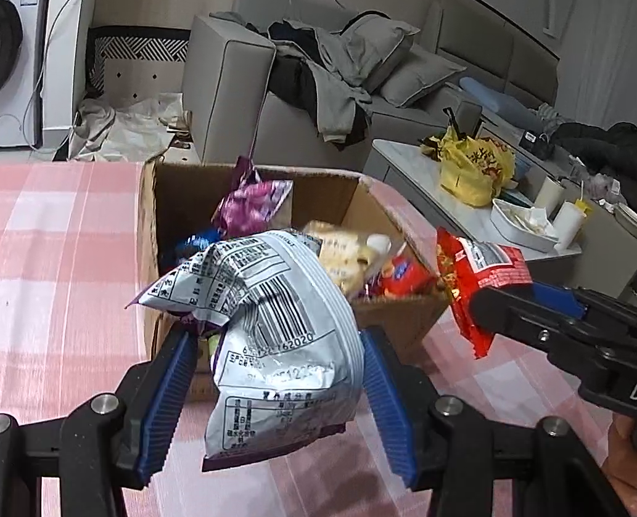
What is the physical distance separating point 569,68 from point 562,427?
15.335 feet

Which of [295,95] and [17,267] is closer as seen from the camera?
[17,267]

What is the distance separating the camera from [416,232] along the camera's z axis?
21.68 inches

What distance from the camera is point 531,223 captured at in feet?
3.016

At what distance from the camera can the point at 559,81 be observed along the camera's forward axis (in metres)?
3.325

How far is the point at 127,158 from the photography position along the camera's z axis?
1.314 m

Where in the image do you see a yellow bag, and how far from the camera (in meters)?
[473, 167], 0.947 meters

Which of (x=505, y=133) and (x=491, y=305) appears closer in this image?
(x=491, y=305)

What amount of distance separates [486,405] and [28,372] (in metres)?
0.398

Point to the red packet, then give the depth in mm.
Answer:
(464, 272), 170 mm

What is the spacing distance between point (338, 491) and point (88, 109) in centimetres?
184.1

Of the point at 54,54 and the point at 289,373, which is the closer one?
the point at 289,373

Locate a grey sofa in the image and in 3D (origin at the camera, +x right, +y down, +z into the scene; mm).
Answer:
(401, 126), at (405, -619, 1700)

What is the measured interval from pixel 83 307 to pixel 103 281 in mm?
37

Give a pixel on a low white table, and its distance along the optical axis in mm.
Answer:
[465, 219], 898 mm

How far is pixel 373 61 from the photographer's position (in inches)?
66.79

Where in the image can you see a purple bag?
(251, 201)

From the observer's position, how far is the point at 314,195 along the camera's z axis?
1.153ft

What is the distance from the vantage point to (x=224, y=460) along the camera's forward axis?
0.343 ft

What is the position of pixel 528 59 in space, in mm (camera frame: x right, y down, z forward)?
(2116, -1887, 2936)

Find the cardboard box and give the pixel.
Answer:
(159,216)

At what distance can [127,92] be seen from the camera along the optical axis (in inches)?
69.49

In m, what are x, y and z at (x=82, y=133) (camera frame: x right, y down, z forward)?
(-0.985, -0.521, 1.308)
